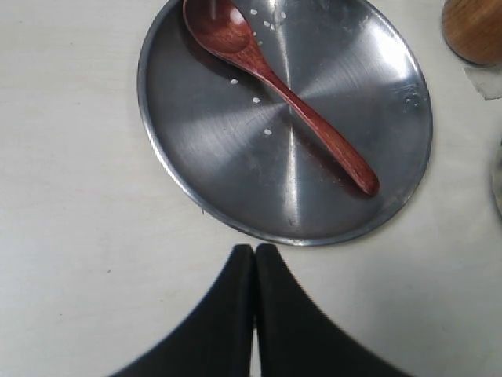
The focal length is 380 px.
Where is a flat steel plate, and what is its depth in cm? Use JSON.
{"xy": [361, 94], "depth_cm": 27.8}
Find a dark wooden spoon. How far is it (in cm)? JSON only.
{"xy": [274, 82], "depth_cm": 25.1}
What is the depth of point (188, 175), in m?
0.226
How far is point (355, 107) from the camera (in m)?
0.274
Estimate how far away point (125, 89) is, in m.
0.242
